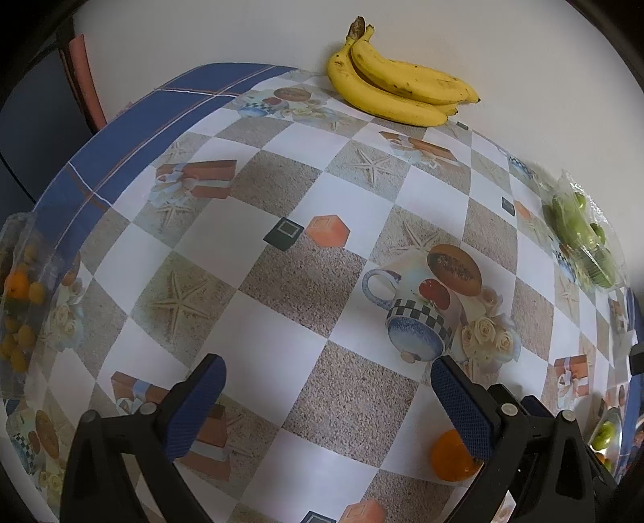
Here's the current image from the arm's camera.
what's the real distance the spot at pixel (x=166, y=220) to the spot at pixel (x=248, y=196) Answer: Approx. 2.9 in
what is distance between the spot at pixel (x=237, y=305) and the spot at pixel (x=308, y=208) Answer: Approx. 3.5 in
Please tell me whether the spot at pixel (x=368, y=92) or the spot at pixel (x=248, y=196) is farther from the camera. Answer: The spot at pixel (x=368, y=92)
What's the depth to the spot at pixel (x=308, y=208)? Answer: Approx. 7.1 in
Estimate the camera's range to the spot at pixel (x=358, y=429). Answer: Approx. 5.0 in
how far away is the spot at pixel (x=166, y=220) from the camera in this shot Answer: Approx. 6.6 in
